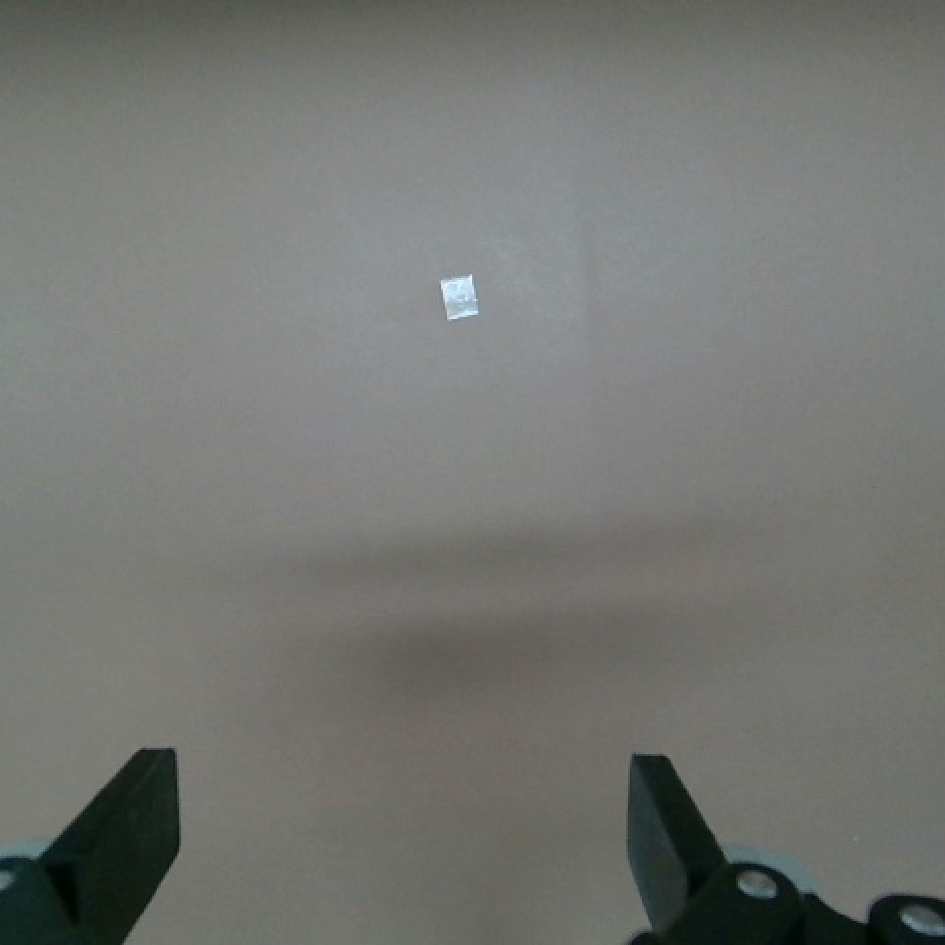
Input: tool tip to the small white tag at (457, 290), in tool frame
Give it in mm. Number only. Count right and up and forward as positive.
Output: [+13, +167, +415]
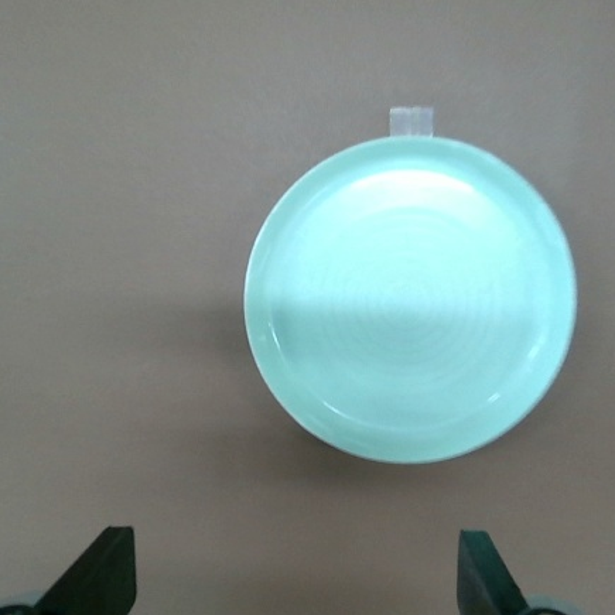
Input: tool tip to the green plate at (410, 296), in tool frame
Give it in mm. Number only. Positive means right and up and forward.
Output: [+56, +70, +164]
